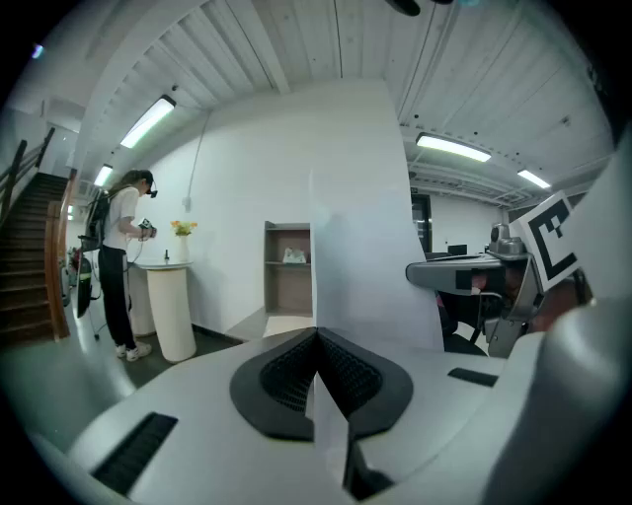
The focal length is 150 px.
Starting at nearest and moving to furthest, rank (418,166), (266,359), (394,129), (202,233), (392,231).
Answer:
(266,359)
(392,231)
(394,129)
(202,233)
(418,166)

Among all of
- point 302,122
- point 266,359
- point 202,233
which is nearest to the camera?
point 266,359

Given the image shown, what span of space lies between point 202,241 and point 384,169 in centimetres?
161.6

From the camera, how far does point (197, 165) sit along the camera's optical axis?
47.16 inches

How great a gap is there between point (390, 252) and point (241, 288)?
46.72 inches

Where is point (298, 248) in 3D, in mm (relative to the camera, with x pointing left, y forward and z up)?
(115, 1022, 40)

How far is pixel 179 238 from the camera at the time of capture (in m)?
0.960

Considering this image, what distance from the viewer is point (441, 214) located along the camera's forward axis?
3207 millimetres

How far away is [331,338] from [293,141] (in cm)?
137.0

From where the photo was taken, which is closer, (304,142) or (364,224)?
(364,224)

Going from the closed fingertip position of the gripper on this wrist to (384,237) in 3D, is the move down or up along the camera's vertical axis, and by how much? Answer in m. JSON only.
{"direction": "up", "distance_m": 0.074}

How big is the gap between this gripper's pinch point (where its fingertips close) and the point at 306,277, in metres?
0.914

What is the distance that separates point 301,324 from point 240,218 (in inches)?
36.20

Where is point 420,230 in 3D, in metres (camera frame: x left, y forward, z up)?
(-2.707, 3.368, 0.610)

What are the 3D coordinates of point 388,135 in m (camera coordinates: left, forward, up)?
(-0.575, 0.920, 0.932)

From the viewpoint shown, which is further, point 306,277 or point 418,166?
point 418,166

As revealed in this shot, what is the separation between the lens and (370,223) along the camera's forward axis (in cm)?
18.1

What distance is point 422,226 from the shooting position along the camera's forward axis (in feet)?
11.006

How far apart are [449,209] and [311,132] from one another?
426.6cm

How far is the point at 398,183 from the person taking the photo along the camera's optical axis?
36.07 inches

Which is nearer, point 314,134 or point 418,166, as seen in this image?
point 314,134

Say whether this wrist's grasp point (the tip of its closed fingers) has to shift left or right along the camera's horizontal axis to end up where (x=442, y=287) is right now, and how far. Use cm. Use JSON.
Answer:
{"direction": "right", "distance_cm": 12.2}

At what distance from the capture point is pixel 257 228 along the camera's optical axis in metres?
1.081

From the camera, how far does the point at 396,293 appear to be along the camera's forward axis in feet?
0.539

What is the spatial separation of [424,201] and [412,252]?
4.407 meters

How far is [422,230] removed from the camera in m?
3.356

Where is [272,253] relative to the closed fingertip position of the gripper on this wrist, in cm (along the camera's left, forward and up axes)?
(31.0, 90.6, 5.2)
